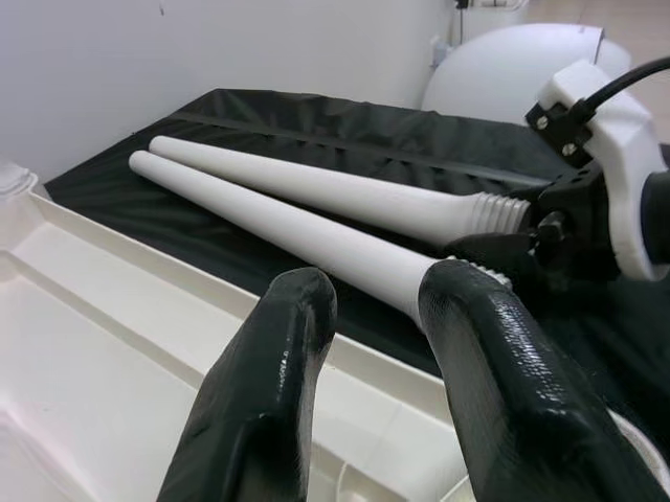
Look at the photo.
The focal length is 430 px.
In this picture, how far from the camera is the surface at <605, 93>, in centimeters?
18.8

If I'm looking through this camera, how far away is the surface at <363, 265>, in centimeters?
26.5

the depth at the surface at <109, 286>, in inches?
11.7

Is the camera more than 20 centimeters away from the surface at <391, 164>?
Yes

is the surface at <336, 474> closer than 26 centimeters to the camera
Yes

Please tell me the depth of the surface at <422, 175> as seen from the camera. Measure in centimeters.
38.6

